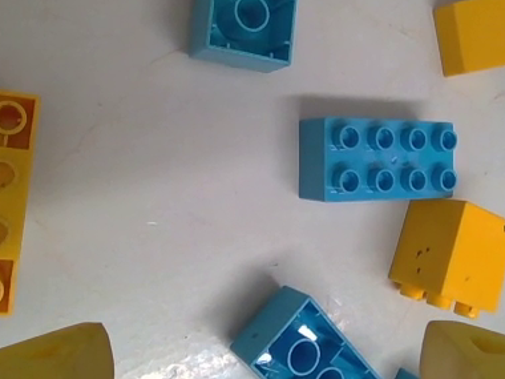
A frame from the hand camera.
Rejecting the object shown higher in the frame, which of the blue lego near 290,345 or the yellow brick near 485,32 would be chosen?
the blue lego

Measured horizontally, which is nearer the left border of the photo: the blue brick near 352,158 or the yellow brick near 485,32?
the blue brick

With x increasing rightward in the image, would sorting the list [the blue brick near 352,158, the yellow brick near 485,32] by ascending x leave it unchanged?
yes

